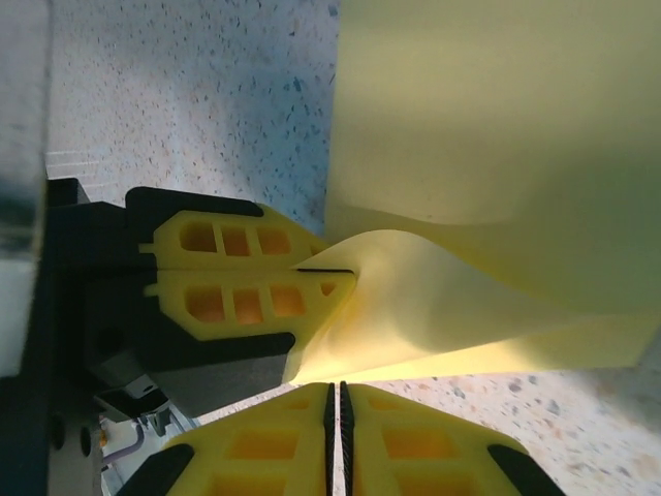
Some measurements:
From this vantage point, how far off is pixel (55, 186)? Use inches. Digits only. Answer: 5.1
whats closer to the camera pixel (38, 343) or pixel (399, 19) Answer: pixel (38, 343)
how far away is pixel (400, 86) from the camera in this shot
Use inches. Digits only. Answer: 4.3
From where the camera is, is pixel (192, 35) the more distant one compared to pixel (396, 245)? Answer: yep
